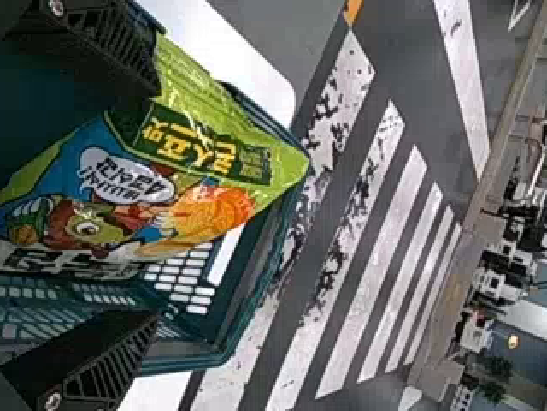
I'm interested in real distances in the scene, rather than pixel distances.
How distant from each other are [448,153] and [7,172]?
4.212m

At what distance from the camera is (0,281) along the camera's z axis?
0.299m

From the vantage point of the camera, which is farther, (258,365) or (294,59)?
(258,365)

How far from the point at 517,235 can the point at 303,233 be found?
7.389 meters

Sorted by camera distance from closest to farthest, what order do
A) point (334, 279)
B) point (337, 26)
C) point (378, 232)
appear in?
point (337, 26), point (334, 279), point (378, 232)

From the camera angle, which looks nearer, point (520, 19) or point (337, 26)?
point (337, 26)

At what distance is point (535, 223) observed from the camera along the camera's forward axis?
7400 millimetres

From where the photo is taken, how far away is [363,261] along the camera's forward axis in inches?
113.85

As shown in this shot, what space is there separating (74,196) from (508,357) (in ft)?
46.709

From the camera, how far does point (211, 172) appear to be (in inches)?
9.68

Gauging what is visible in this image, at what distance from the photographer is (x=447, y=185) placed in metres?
4.218

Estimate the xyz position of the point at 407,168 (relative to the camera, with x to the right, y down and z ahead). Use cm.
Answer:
(114.5, -31.4, 308.2)

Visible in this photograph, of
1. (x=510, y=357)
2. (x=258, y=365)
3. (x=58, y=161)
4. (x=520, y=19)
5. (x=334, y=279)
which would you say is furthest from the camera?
(x=510, y=357)

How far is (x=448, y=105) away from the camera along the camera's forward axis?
3456 millimetres

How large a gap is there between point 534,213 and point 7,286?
900.2 centimetres

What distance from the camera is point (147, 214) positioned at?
0.252 m

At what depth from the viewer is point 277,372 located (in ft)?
7.696

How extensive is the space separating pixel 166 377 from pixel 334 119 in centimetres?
172.0

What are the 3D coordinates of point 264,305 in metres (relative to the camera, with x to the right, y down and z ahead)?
(-0.047, 0.539, 2.007)

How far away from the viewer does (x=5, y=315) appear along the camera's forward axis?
0.808ft

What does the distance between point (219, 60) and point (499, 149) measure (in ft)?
21.007

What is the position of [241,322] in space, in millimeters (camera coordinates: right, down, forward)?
(-26, 100, 318)

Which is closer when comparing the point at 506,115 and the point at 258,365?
the point at 258,365
